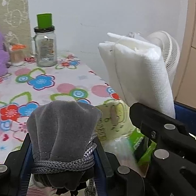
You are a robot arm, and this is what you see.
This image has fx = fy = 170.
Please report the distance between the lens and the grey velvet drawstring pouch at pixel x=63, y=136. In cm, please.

8.2 centimeters

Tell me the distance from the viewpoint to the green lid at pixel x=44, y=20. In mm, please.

472 millimeters

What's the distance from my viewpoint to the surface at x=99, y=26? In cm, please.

73.0 centimeters

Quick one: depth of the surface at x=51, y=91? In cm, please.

43.1 centimeters

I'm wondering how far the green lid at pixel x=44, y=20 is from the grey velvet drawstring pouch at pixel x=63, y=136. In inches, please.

19.5 inches

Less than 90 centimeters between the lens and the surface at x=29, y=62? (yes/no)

yes

